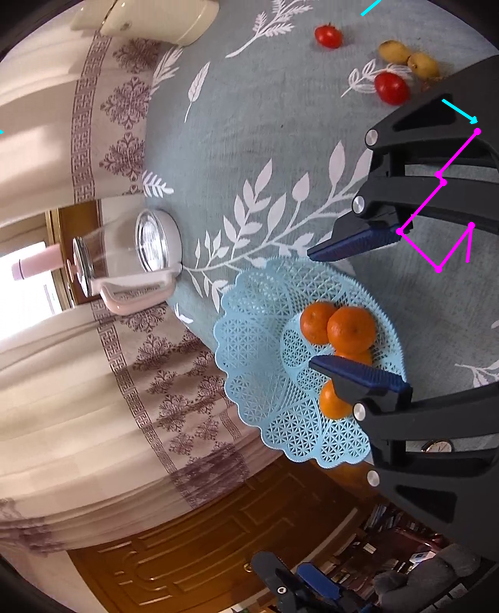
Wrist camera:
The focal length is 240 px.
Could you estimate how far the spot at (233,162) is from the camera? Approximately 24.7cm
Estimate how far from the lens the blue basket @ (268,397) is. Approximately 28.0cm
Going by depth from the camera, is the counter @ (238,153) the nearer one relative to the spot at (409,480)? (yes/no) No
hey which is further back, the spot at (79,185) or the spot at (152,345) The spot at (152,345)
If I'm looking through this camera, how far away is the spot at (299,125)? Approximately 17.4cm
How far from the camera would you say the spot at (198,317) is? Approximately 41.1cm
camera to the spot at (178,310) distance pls Approximately 48.5cm
